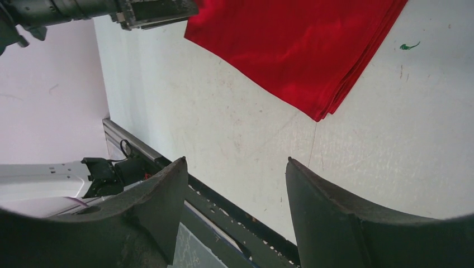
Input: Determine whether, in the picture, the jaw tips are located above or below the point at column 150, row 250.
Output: above
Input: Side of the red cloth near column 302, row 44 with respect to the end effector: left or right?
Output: right
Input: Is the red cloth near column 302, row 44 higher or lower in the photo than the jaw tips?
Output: higher
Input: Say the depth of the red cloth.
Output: 23.6cm
